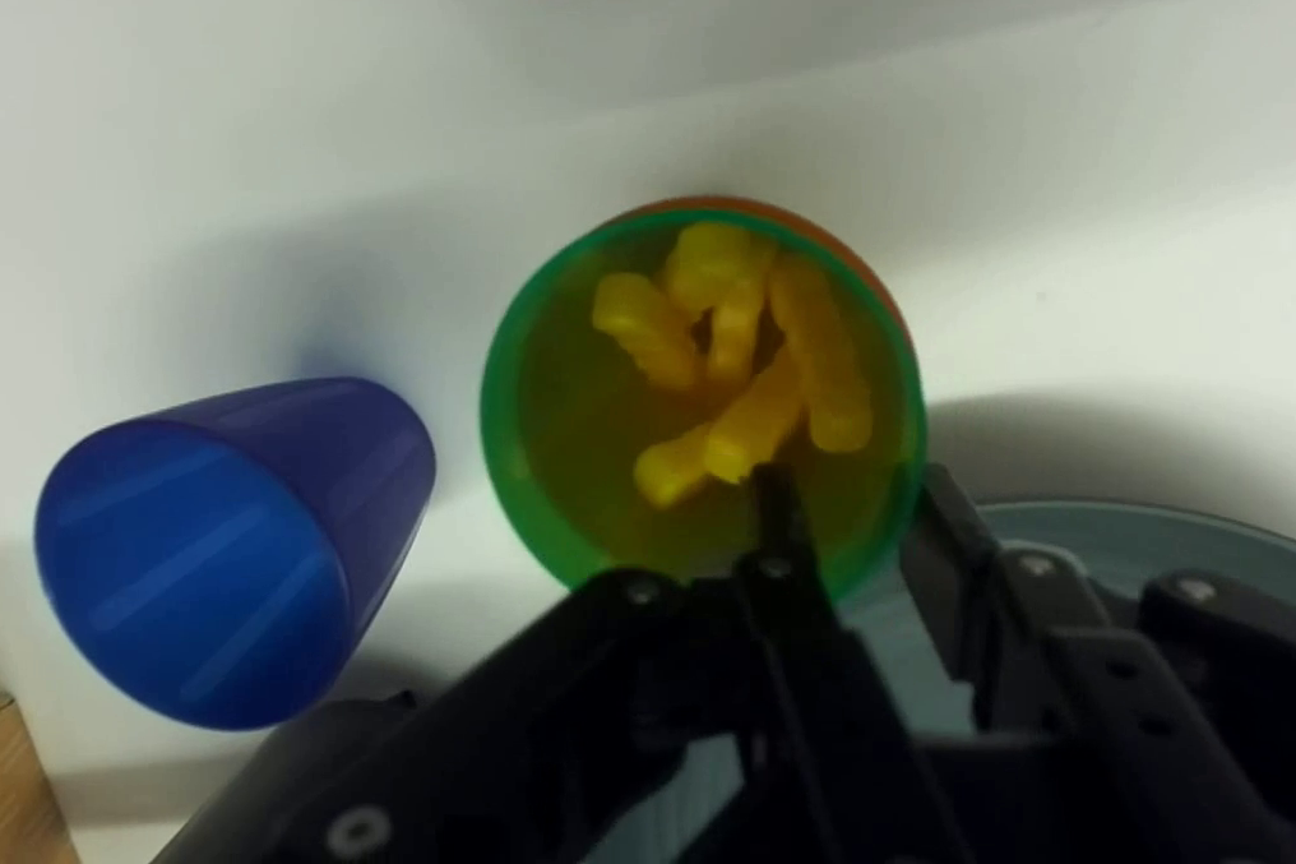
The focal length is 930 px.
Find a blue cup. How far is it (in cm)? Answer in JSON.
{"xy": [228, 511], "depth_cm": 27.7}
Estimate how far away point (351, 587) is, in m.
0.209
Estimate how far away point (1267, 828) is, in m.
0.074
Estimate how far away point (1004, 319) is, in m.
0.244
